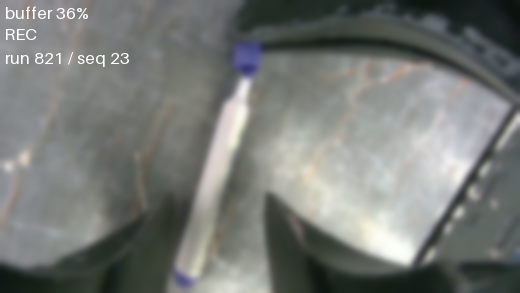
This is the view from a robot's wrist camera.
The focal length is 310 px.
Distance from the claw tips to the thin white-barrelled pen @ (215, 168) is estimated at 1.6 centimeters.
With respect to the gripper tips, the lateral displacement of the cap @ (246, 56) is 1.3 centimeters right.
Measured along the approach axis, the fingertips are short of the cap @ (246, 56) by 4.9 centimeters.
